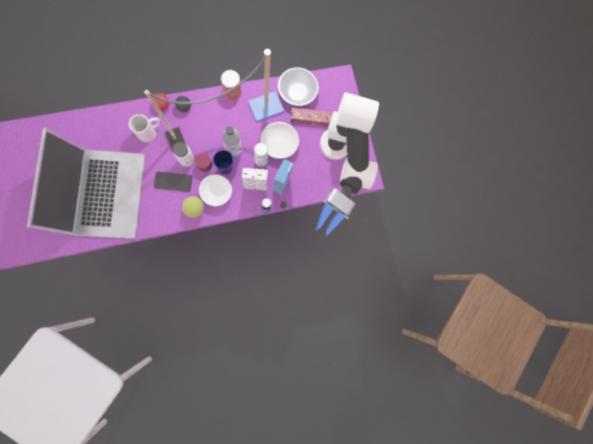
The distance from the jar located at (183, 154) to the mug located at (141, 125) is 0.9ft.
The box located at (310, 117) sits 5.1ft from the camera.
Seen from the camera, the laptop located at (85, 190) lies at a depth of 4.7ft.
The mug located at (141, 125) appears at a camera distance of 4.9ft.
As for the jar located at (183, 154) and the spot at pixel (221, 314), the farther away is the spot at pixel (221, 314).
